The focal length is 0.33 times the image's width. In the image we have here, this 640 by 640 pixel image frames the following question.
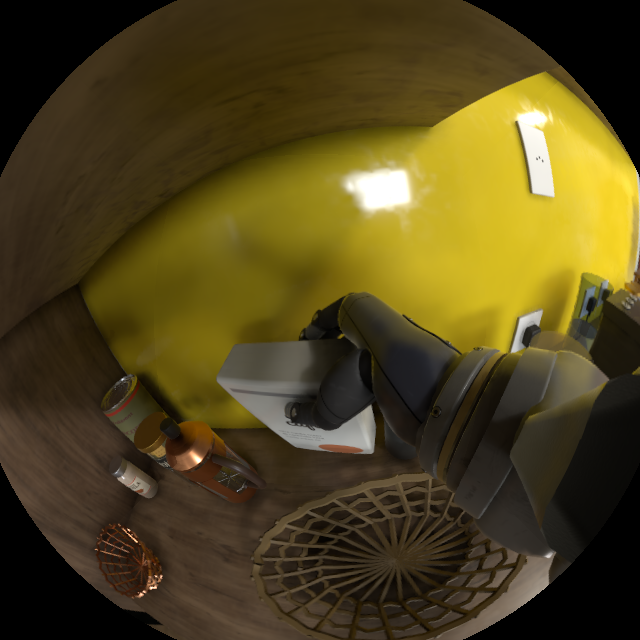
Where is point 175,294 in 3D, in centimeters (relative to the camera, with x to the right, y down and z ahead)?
(-20.6, -3.6, 25.1)

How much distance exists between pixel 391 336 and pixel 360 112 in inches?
7.44

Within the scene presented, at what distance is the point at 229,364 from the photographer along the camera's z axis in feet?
0.614

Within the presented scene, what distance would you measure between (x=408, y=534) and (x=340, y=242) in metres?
0.388

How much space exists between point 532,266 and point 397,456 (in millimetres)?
386

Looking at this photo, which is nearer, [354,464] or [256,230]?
[256,230]

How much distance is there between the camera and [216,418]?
15.29 inches

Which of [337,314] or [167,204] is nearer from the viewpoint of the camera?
[337,314]

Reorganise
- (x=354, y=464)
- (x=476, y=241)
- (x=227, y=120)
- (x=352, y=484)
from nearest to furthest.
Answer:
(x=227, y=120) → (x=476, y=241) → (x=352, y=484) → (x=354, y=464)

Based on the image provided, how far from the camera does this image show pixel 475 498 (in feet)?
0.104

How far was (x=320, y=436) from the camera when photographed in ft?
0.749

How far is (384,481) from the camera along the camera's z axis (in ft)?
0.637

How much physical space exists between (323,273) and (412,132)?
0.670ft

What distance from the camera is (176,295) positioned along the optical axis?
0.826 ft

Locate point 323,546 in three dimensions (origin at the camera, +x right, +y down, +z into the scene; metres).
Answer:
(0.005, 0.299, 0.163)

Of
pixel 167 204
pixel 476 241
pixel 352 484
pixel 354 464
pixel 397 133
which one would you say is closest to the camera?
pixel 397 133

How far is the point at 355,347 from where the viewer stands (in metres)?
0.165

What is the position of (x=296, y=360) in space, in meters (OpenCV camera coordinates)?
(-0.019, 0.033, 0.168)

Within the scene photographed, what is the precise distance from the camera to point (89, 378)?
0.773ft

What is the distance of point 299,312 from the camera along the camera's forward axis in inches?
10.39

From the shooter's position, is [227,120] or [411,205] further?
[411,205]

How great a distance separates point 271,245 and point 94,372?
468mm

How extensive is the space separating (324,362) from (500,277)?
0.294 meters
